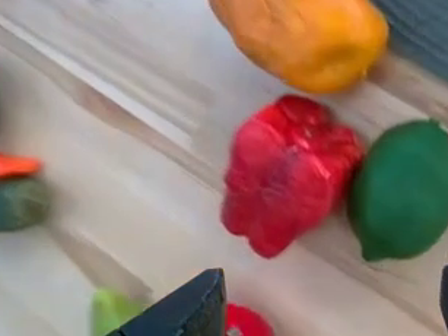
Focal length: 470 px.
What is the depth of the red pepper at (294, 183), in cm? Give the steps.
Real span ≈ 5.6 cm
Opposite edges: (235, 131), (329, 214)
Apparent span = √((329 - 235)² + (214 - 131)²) = 125 px
Depth = focal length · real span / apparent span = 470 · 5.6 / 125 = 21.1 cm
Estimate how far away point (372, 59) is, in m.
0.214
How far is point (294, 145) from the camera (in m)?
0.209
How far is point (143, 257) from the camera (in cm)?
31.1
